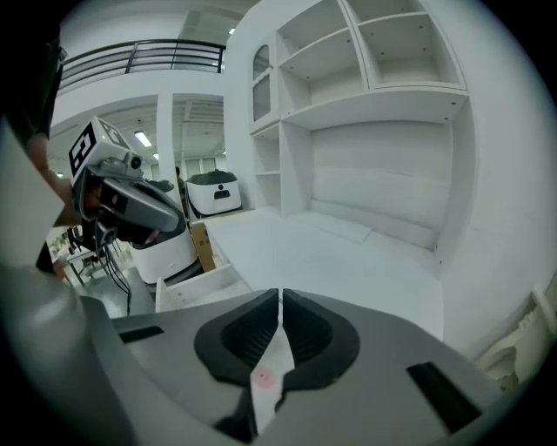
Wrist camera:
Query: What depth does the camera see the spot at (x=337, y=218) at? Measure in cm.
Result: 69.1cm
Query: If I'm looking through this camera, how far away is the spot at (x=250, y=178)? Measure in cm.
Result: 138.6cm
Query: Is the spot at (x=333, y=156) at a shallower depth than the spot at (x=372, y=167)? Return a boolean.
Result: false
